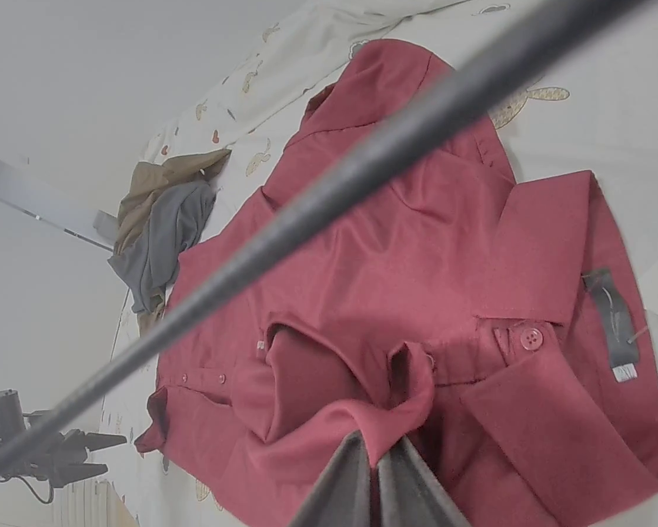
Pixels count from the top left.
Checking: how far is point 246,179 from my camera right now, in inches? around 22.5 in
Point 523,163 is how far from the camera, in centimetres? around 18.4 cm
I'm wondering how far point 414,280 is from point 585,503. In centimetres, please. around 16.3 cm
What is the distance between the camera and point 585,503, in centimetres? around 7.5 cm
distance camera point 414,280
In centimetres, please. around 20.6 cm
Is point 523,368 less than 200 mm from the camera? yes
